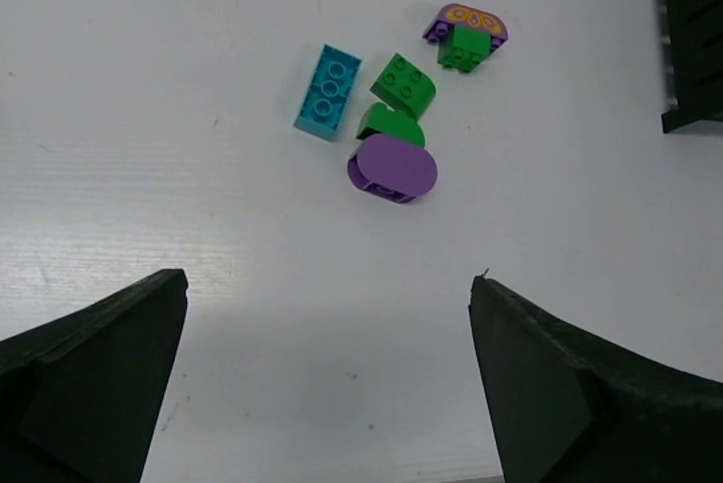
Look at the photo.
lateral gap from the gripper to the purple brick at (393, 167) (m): 0.039 right
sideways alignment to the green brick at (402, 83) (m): 0.048 right
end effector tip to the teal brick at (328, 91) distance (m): 0.280
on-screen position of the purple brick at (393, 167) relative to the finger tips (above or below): above
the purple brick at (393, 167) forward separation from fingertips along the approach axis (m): 0.196
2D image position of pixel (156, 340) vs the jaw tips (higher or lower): lower
